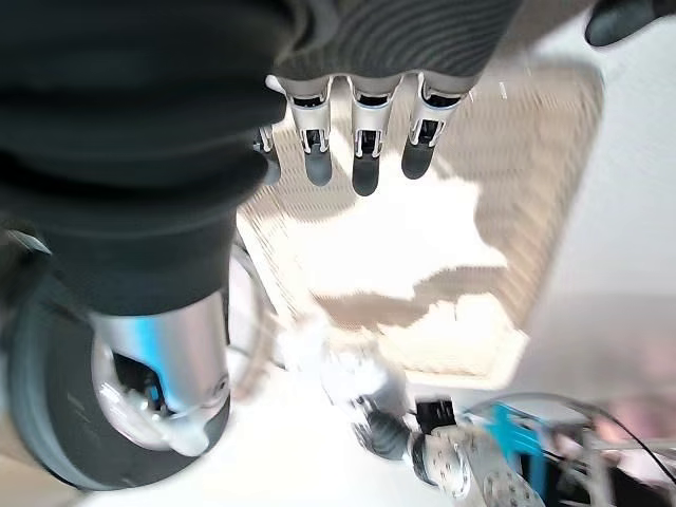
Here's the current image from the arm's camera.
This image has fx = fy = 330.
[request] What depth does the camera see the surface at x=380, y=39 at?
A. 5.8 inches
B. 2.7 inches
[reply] B
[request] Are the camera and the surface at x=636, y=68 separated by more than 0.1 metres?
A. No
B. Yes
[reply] B
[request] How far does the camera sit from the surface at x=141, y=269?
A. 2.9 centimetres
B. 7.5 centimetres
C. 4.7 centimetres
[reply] B
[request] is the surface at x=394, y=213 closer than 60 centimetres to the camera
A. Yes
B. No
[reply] A
